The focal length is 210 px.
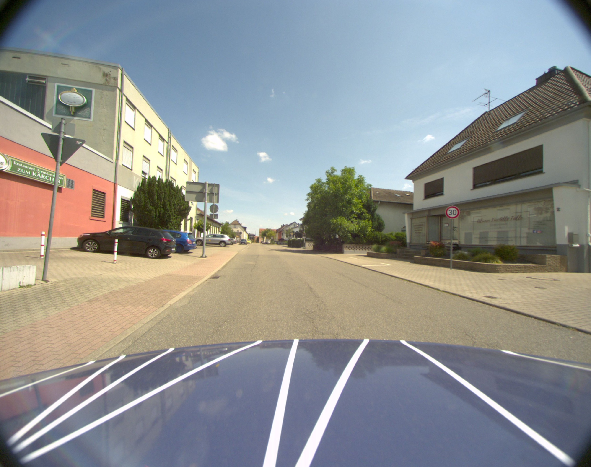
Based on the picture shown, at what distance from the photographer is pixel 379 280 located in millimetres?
7986

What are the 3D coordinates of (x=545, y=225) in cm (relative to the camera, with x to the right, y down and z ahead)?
(1203, -49, 1004)

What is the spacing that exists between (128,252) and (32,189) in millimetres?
4005

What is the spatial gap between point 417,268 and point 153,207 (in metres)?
17.2

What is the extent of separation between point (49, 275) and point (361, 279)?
9.91 m

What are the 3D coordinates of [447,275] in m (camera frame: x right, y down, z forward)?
(6.49, 1.71, 8.94)

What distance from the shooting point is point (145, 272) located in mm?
7850

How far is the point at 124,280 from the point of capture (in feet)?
21.5

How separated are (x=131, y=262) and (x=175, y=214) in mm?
7014

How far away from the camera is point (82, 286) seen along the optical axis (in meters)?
5.40

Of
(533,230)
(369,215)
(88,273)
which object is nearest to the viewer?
(88,273)

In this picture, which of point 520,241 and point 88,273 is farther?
point 520,241

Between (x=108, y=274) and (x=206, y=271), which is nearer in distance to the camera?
(x=108, y=274)

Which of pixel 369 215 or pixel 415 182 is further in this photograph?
pixel 369 215

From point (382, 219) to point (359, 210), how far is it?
277 cm

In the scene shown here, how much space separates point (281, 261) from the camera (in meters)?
13.9

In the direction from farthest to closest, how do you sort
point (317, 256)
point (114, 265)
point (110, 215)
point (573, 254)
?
point (317, 256)
point (110, 215)
point (573, 254)
point (114, 265)

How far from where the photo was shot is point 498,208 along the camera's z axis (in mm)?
11931

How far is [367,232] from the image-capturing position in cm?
2389

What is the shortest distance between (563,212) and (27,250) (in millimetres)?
22466

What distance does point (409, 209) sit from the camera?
2659 centimetres

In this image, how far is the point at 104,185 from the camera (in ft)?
39.9

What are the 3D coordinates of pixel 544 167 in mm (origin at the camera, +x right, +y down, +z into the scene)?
(12609, -3442, 10547)
